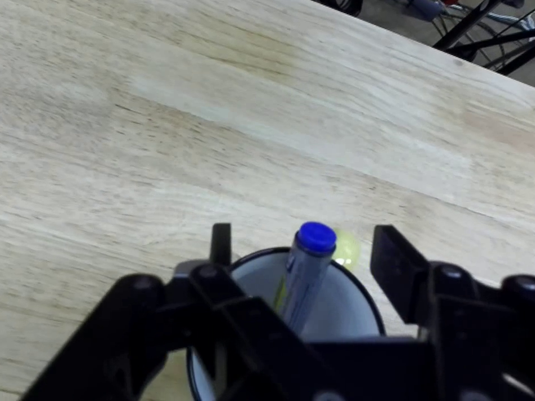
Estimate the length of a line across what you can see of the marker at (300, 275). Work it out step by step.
Real size: about 1.6 cm
Edge pixels: (287, 271), (321, 283)
Size in pixels = sqrt((321 - 287)^2 + (283 - 271)^2) = 36 px
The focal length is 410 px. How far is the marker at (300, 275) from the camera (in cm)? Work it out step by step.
Depth = focal length * real size / size in pixels = 410 * 1.6 / 36 = 18.2 cm
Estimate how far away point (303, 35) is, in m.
0.340
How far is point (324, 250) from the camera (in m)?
0.176
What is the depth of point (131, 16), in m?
0.312
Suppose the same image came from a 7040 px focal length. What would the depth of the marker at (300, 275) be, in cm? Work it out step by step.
Depth = focal length * real size / size in pixels = 7040 * 1.6 / 36 = 312.9 cm
